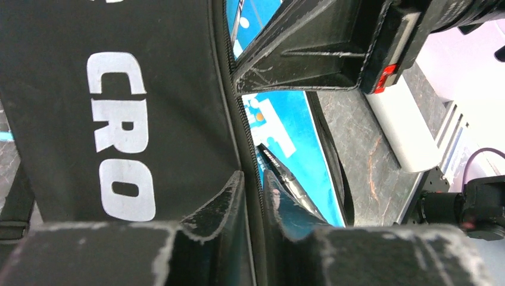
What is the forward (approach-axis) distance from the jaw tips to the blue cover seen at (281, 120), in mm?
169

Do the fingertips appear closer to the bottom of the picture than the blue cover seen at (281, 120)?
yes

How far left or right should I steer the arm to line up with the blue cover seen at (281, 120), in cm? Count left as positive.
-3.7

